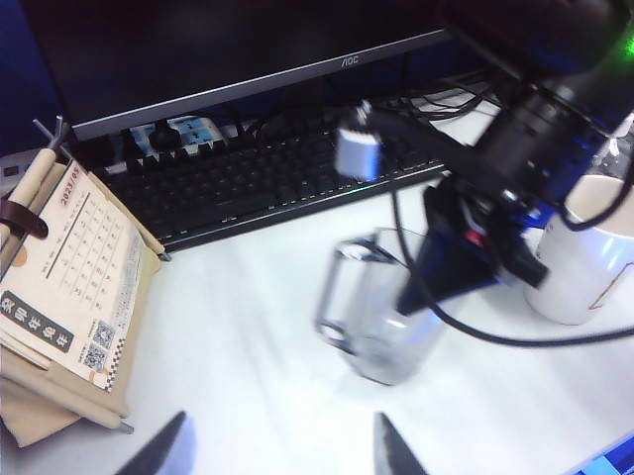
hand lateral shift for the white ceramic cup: 22.5 cm to the right
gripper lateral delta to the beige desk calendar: 18.6 cm to the left
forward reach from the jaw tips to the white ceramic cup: 25.4 cm
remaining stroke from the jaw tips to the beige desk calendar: 22.1 cm
